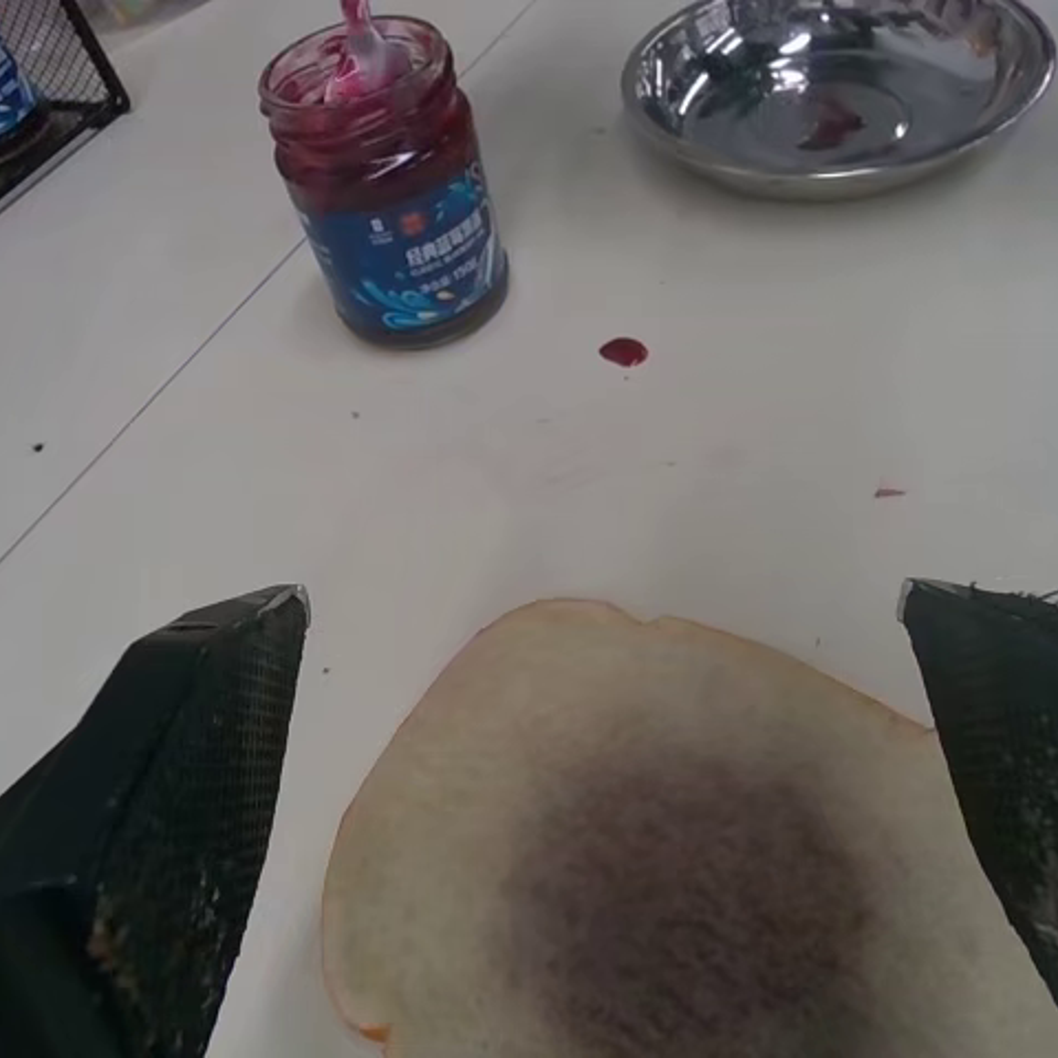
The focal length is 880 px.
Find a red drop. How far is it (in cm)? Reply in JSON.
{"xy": [624, 353], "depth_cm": 25.8}
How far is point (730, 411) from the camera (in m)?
0.237
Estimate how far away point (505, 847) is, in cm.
16.6
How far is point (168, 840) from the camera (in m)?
0.066
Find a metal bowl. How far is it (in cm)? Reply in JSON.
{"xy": [840, 91], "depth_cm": 31.6}
